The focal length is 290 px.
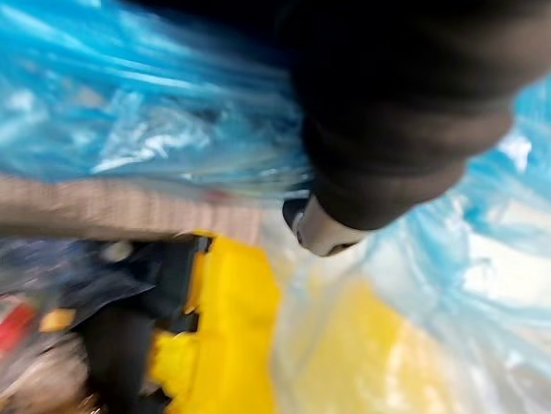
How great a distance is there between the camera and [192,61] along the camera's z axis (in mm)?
85

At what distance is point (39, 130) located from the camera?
4.05 inches

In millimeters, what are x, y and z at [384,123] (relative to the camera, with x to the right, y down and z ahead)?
(28, -21, 74)

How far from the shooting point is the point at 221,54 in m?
0.084

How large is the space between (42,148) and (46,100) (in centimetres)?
2.3

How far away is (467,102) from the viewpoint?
6.4 centimetres

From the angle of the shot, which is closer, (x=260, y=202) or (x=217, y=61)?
(x=217, y=61)

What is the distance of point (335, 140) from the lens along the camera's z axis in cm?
8.6

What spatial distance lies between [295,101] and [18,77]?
0.082 meters

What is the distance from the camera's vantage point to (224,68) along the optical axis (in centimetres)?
8.7

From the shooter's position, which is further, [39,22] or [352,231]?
[352,231]

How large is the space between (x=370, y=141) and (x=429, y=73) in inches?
0.92

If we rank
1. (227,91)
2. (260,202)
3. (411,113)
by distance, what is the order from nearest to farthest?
(411,113) < (227,91) < (260,202)

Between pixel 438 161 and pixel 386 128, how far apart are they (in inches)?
0.67

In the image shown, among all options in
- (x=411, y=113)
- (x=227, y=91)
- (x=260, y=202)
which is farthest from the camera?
(x=260, y=202)

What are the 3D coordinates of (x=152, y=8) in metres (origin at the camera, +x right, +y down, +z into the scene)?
(-0.028, -0.046, 0.069)

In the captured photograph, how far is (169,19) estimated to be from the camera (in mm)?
73

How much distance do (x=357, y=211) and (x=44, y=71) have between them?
0.103 m

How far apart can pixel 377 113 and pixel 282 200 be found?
0.061 metres

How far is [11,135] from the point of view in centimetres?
10.3

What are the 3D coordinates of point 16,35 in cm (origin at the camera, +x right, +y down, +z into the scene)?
(-6.4, -4.2, 7.3)

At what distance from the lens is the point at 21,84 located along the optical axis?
0.089m
